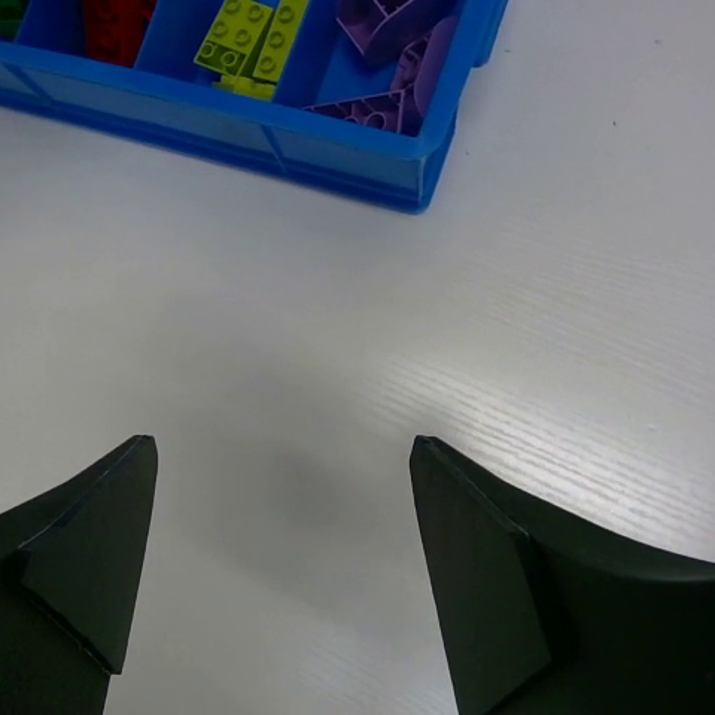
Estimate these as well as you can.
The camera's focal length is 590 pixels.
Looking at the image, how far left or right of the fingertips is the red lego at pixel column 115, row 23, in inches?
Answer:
4 inches to the left
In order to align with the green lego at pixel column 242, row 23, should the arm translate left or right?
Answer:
left
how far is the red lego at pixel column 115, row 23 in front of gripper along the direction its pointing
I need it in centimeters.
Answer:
about 31 centimeters
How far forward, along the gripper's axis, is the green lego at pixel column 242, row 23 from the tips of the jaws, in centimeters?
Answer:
about 30 centimeters
